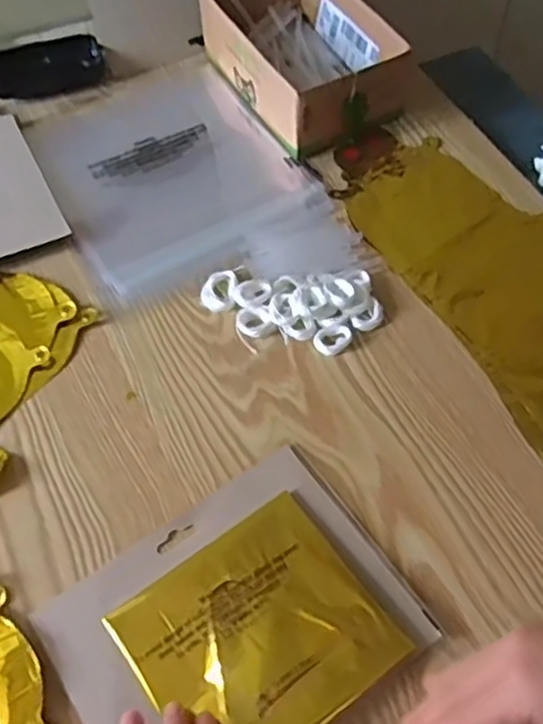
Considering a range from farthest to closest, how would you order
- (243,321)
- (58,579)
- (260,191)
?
(260,191) > (243,321) > (58,579)

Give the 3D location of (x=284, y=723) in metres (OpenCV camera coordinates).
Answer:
(0.008, 0.206, 0.382)

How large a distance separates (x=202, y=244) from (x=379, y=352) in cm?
18.4

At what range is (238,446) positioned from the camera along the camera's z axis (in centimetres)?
49.1

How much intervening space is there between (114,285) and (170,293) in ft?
0.148

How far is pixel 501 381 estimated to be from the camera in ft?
1.669

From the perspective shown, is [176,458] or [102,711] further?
[176,458]

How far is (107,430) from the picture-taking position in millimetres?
504

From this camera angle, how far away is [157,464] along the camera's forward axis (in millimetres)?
487

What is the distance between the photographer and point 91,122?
0.692m

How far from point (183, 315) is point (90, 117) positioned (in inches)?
10.36

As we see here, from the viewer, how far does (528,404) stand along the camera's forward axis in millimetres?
497

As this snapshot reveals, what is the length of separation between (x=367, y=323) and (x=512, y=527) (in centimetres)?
19.2

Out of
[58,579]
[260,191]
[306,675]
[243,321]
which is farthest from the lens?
[260,191]

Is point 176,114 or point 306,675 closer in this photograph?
point 306,675

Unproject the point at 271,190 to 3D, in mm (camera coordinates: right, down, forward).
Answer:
(3, -154, 631)

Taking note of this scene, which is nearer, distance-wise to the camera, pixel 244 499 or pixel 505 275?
pixel 244 499

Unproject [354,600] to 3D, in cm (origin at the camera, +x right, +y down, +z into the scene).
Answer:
(5.3, 14.8, 41.4)

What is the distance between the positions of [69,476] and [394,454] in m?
0.226

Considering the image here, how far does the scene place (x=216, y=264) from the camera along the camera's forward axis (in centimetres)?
58.5

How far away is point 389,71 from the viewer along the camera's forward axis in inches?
25.73

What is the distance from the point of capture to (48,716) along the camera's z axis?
39.8cm

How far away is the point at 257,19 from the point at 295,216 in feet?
0.844
